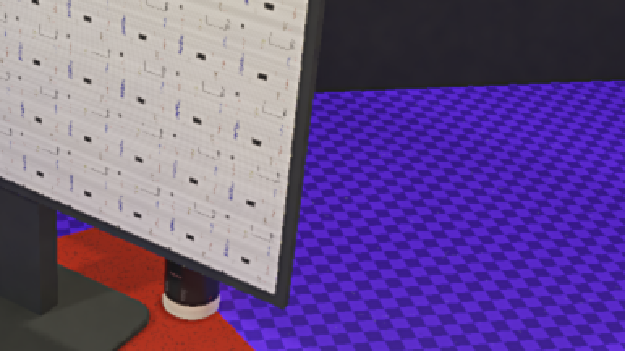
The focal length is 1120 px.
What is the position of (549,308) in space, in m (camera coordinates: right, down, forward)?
(0.241, 0.136, 1.168)

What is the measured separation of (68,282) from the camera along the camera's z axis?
1.094 m

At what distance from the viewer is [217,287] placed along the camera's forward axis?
108.3 cm

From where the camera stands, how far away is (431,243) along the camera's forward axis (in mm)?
1250

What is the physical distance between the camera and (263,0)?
76.5 cm

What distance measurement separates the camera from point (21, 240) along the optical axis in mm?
1011

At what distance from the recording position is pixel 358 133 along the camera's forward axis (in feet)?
4.784

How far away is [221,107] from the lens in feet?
2.691

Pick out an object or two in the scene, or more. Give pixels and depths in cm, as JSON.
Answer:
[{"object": "monitor", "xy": [65, 49], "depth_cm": 87.4}]

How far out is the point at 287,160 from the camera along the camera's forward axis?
810 mm
